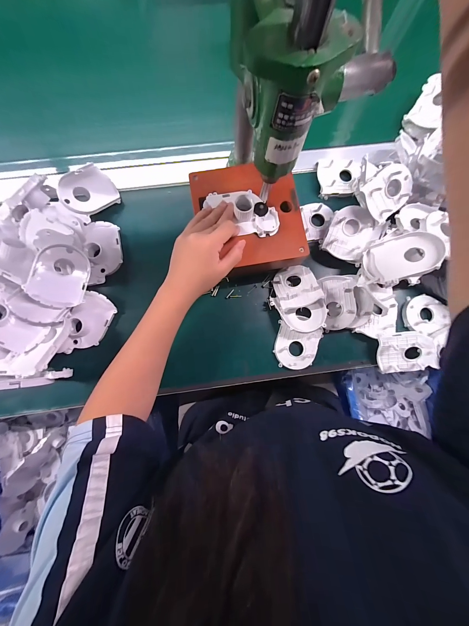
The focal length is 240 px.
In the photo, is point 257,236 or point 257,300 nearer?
point 257,236

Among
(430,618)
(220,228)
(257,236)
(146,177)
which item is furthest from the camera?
(146,177)

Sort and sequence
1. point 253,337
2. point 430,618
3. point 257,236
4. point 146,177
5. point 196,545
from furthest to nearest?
point 146,177, point 253,337, point 257,236, point 196,545, point 430,618

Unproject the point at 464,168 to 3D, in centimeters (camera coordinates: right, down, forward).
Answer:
(19.7, -12.3, 20.5)

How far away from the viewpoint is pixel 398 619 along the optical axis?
0.450 feet

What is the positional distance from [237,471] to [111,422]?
0.507 ft

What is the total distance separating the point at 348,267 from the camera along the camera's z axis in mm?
399

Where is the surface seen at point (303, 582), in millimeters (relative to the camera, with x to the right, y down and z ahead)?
(46, 179, 159)

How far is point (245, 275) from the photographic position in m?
0.399

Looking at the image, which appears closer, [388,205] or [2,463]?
[388,205]

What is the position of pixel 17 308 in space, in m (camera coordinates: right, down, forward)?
(-0.288, -0.007, 0.317)

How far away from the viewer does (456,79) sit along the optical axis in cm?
18.4

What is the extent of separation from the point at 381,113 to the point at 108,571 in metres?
1.216

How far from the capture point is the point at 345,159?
1.356 ft

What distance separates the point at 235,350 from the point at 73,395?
257mm

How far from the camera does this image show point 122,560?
0.624 feet

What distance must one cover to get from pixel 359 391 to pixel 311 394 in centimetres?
36.3

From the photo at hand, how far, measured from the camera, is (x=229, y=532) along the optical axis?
182mm

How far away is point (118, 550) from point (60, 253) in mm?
343

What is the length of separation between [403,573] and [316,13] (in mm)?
331

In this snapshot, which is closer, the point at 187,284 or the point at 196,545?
the point at 196,545

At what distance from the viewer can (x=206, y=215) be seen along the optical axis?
1.051ft

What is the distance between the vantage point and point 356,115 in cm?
85.9
